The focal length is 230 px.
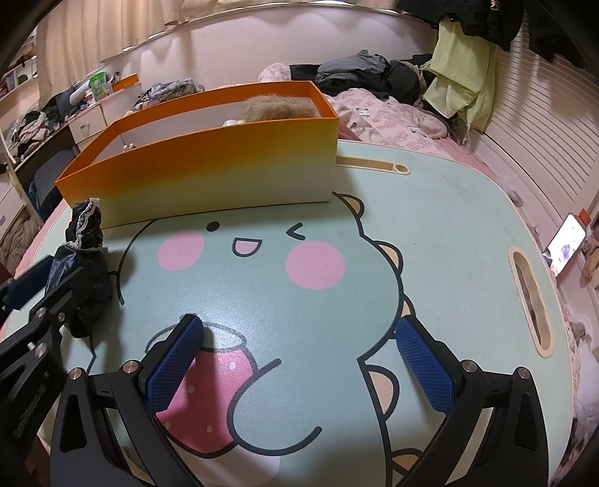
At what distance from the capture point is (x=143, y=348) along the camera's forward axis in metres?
0.10

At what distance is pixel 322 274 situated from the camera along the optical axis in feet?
0.44

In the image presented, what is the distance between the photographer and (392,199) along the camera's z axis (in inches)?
6.88

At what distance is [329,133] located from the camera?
0.13 m

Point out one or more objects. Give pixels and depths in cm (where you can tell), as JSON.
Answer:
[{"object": "phone", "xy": [567, 244]}, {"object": "black plastic bag", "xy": [84, 262]}, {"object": "orange container", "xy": [210, 165], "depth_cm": 13.6}, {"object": "tabletop", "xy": [449, 225], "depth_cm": 15.7}]

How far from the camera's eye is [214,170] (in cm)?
14.0

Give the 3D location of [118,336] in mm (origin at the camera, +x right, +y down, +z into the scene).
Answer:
(-112, 53, 104)

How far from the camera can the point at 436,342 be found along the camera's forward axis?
77 mm

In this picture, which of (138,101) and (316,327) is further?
(138,101)

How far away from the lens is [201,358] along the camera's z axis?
101mm

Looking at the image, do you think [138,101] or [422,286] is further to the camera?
[138,101]

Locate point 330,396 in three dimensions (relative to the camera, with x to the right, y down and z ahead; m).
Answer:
(0.015, 0.067, 0.090)

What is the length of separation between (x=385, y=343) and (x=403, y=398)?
0.103ft

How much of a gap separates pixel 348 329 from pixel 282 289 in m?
0.04

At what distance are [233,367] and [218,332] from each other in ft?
0.07

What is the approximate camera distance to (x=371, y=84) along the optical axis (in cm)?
73.2

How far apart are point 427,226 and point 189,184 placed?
0.585ft

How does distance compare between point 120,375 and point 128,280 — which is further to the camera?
point 128,280
